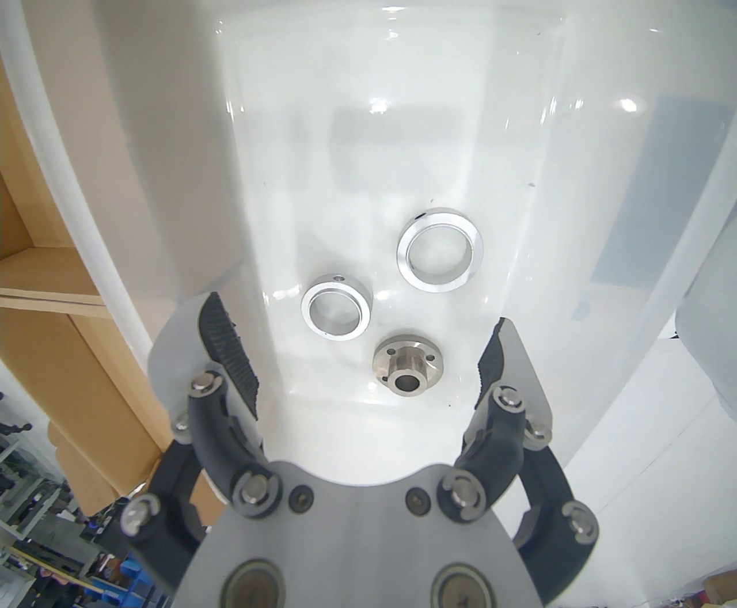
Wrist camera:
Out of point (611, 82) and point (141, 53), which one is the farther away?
Point (611, 82), I'd say.
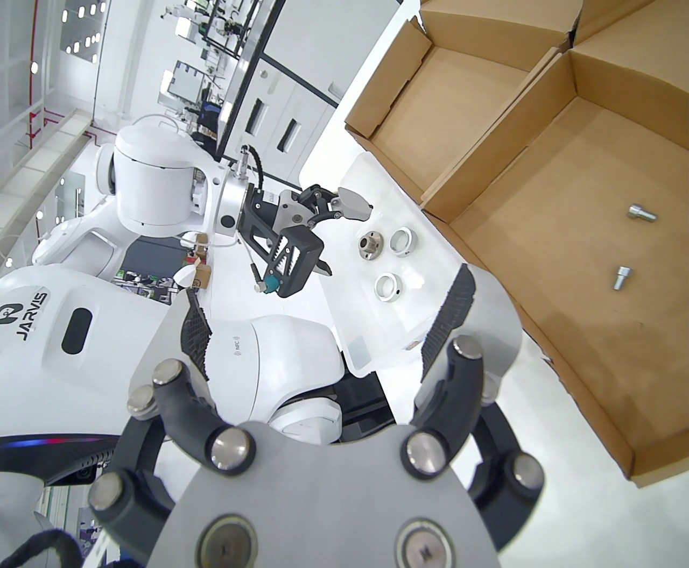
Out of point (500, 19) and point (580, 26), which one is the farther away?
Point (500, 19), I'd say.
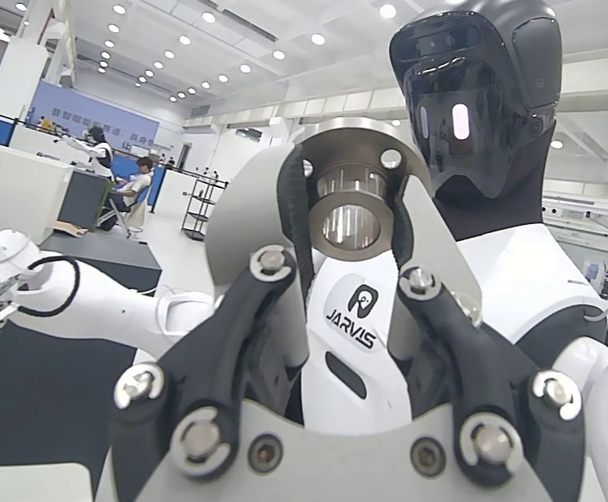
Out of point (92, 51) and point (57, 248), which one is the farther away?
Point (92, 51), I'd say.
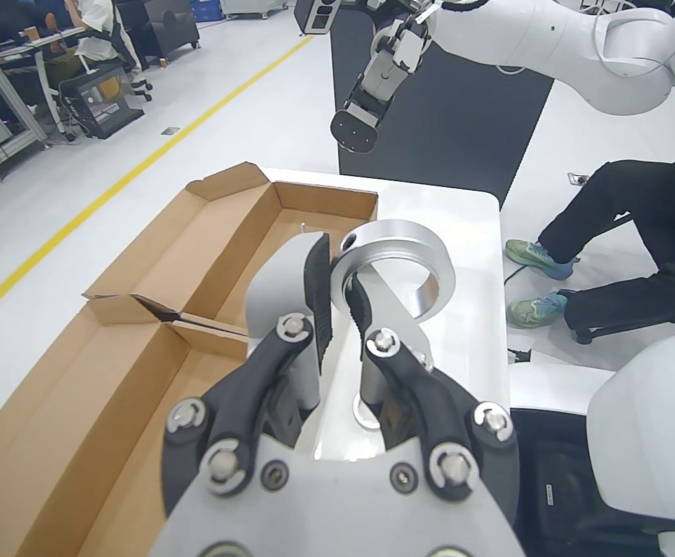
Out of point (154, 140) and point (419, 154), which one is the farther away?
Point (154, 140), I'd say.
